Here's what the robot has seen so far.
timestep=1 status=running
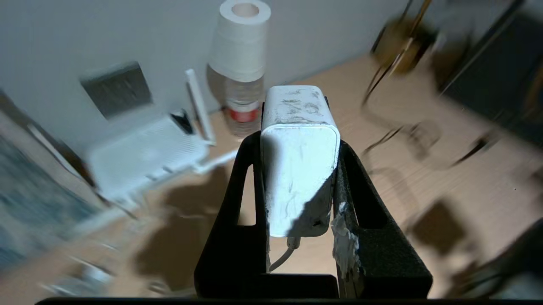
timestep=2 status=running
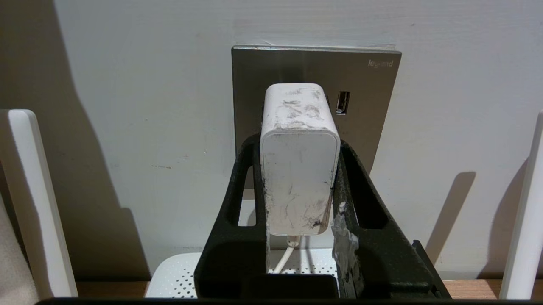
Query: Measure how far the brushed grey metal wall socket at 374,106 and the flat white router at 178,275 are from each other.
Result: 17.4 cm.
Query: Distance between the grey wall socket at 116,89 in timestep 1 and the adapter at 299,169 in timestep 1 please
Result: 46.4 cm.
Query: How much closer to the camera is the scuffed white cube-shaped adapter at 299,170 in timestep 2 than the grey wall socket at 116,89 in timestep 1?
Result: 35.7 cm.
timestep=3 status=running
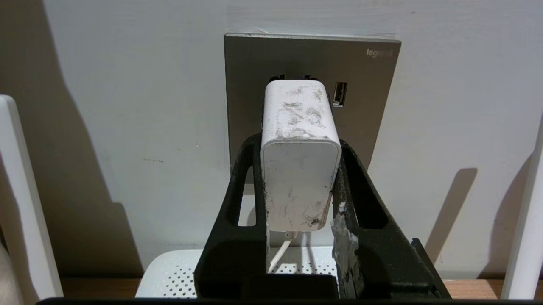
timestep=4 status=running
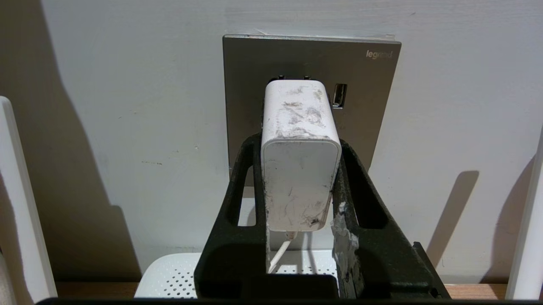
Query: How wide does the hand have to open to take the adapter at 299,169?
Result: 3.0 cm.
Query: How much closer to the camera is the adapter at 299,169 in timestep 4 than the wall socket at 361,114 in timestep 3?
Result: 4.9 cm.
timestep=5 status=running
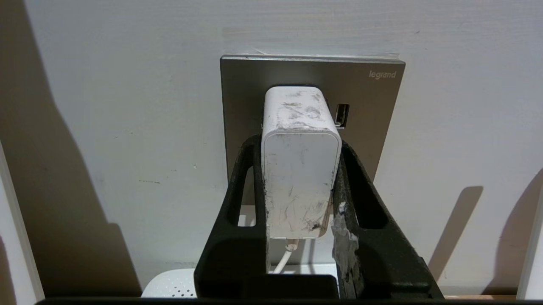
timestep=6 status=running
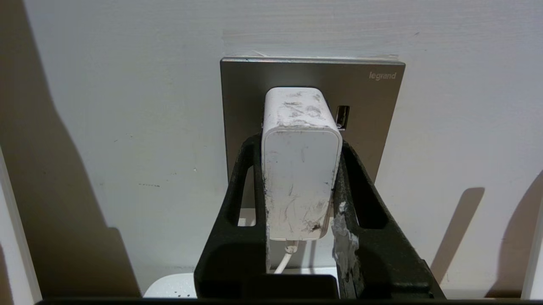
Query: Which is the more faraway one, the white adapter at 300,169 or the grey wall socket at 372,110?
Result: The grey wall socket.
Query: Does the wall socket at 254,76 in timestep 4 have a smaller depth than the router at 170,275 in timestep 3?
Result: Yes.
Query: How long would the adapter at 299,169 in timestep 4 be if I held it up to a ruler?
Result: 7.1 cm.
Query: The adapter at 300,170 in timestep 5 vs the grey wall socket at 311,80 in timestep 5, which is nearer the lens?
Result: The adapter.
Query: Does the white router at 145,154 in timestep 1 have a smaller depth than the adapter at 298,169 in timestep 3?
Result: No.
